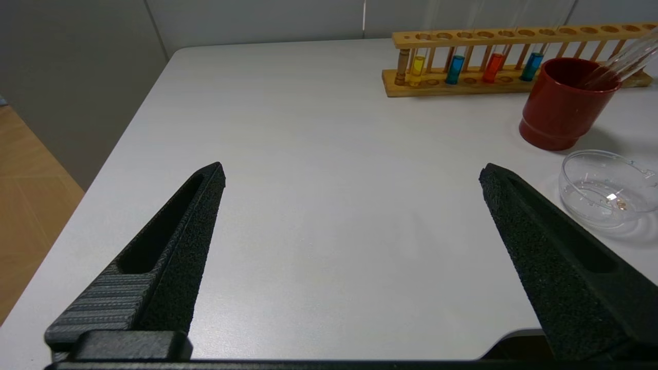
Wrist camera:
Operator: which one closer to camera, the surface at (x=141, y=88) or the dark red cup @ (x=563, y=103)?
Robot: the dark red cup @ (x=563, y=103)
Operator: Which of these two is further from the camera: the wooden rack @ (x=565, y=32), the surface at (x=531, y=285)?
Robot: the wooden rack @ (x=565, y=32)
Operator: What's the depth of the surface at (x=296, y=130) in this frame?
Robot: 18.2in
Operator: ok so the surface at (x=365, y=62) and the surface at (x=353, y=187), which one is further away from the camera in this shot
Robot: the surface at (x=365, y=62)
